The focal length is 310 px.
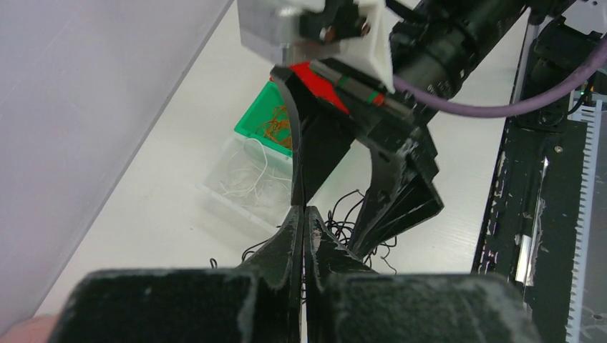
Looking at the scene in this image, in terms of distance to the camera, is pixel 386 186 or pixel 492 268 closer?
pixel 386 186

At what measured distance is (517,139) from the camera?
519 millimetres

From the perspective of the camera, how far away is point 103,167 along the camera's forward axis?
0.662m

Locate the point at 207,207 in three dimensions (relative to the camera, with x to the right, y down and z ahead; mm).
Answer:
(-196, 68, 599)

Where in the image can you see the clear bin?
[242, 191]

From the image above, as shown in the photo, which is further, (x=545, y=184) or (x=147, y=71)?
(x=147, y=71)

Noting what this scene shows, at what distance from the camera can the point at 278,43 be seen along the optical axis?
0.124m

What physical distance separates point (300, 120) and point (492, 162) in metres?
0.438

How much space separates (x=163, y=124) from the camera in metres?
0.715

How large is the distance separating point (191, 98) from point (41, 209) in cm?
36.5

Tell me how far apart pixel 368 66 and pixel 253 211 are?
455 mm

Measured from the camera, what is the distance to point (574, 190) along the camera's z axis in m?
0.468

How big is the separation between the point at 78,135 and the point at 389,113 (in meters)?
0.663

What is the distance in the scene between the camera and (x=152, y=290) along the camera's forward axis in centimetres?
3.2

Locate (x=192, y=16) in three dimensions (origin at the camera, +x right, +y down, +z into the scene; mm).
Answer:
(-292, -394, 770)

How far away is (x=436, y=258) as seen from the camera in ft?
1.561

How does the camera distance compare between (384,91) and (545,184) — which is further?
(545,184)

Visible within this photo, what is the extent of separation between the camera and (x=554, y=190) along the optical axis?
474 mm
